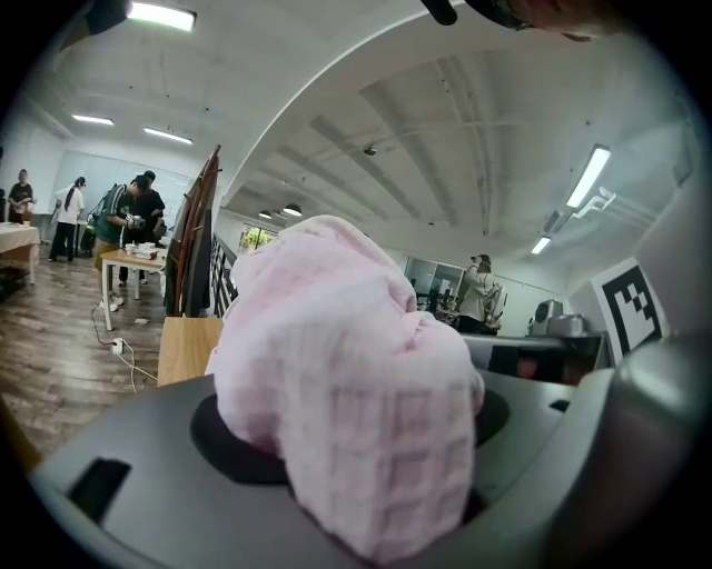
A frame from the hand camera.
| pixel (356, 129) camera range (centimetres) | 251 |
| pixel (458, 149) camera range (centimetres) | 215 |
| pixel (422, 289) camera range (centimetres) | 646 |
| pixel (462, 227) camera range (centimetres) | 521 |
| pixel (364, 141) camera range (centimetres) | 282 |
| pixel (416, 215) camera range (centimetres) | 602 |
